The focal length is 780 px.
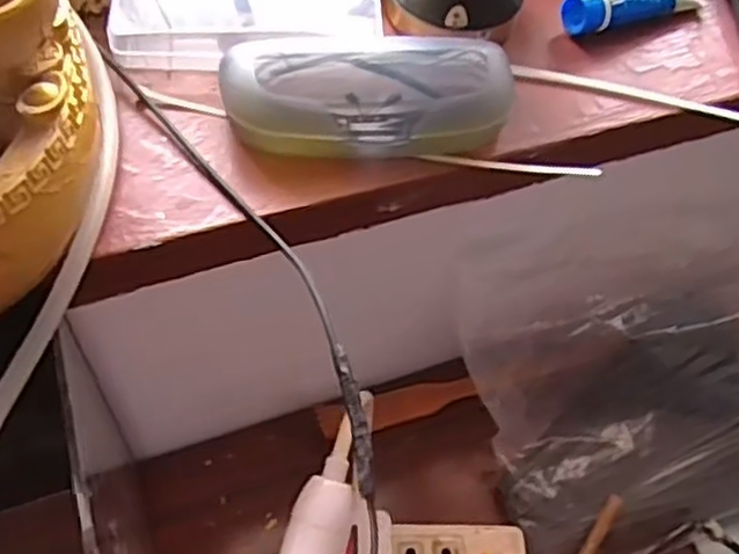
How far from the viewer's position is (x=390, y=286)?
0.482 meters

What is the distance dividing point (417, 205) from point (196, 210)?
0.377ft

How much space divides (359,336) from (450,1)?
0.665ft

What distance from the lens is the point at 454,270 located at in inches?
19.15

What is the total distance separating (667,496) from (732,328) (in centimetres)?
11.2

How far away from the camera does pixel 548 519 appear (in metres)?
0.479

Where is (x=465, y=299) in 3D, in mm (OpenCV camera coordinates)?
(60, 14, 490)

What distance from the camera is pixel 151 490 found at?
49.7cm

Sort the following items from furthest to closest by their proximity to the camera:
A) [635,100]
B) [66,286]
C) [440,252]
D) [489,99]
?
[440,252], [635,100], [489,99], [66,286]

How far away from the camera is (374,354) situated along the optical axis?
0.486 m

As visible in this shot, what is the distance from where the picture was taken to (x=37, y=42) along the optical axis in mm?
290

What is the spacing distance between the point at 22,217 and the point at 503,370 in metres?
0.314

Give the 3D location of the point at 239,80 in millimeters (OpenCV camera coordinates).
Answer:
(-64, -97, 382)

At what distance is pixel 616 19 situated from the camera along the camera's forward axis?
18.12 inches

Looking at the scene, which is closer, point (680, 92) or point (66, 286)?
point (66, 286)

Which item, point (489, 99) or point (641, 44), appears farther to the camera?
point (641, 44)

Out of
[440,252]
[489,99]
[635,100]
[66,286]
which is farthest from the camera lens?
[440,252]

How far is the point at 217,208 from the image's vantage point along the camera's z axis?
376mm

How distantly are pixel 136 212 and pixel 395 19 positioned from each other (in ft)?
0.640

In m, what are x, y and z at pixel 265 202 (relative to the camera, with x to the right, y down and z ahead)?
(-0.051, -0.037, 0.380)

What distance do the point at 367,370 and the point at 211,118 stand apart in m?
0.180

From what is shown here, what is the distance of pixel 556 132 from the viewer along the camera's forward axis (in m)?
0.426

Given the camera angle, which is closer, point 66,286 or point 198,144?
point 66,286
